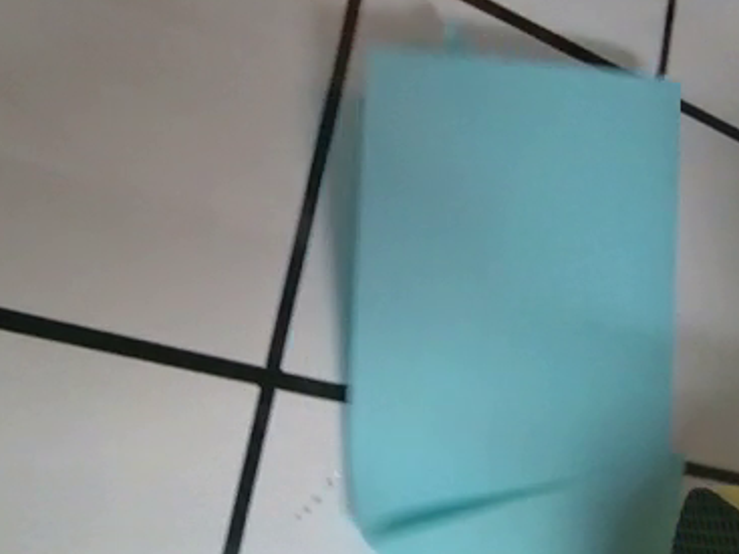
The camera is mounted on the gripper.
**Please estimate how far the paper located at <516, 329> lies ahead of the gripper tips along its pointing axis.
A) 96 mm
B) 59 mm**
A

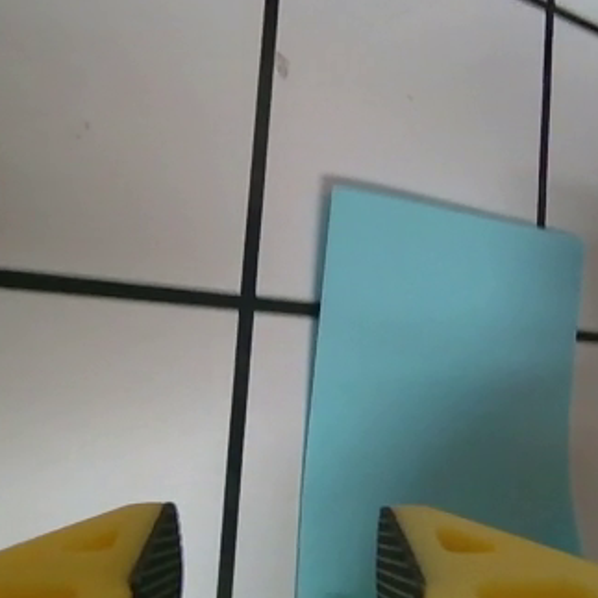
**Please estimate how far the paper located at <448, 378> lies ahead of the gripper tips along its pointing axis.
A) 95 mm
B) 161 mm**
A

